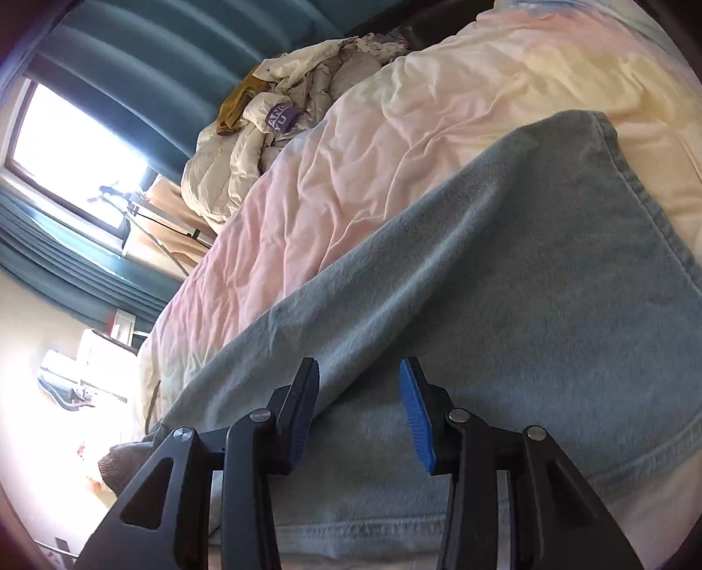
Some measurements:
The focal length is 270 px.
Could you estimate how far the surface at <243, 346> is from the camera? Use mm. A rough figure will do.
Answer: 222 mm
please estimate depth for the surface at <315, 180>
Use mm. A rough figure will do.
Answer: 282 mm
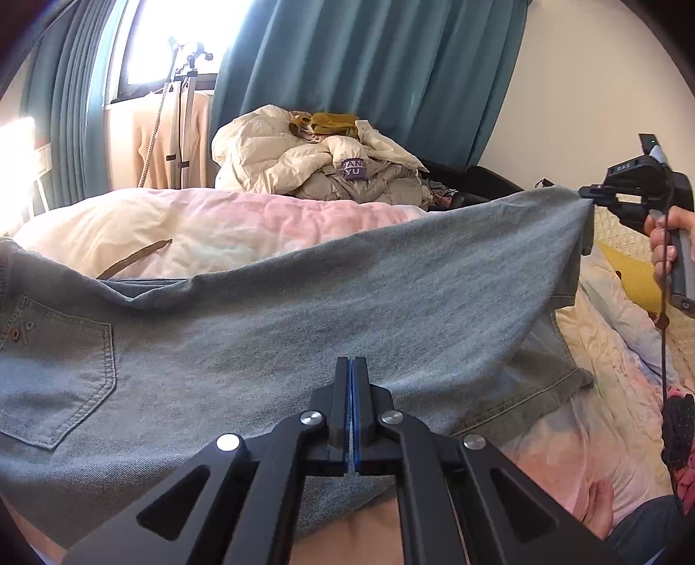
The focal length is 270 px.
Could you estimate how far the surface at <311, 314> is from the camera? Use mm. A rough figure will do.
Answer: 211 mm
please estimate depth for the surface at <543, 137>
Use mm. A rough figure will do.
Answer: 1080 mm
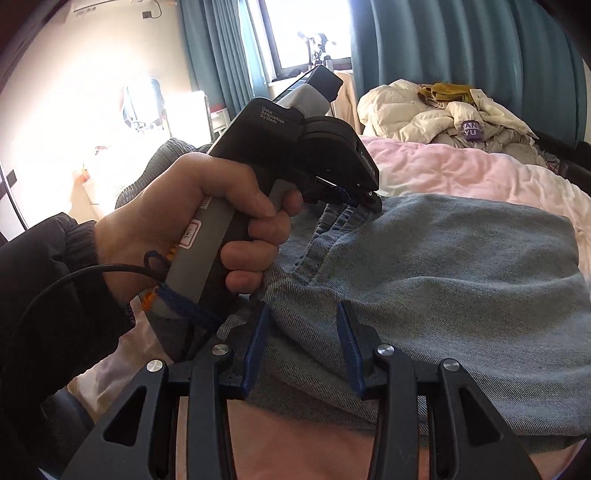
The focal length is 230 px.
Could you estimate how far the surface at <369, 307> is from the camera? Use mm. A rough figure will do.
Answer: 137 mm
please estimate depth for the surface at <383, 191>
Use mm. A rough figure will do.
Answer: 309 mm
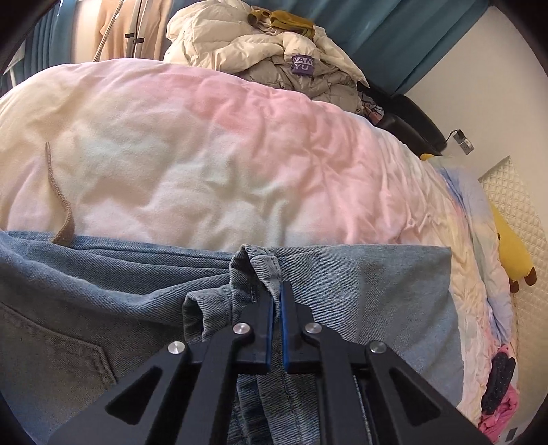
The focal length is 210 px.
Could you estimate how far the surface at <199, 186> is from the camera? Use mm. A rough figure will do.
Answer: 156 mm
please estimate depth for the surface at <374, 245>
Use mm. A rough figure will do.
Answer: 160 mm
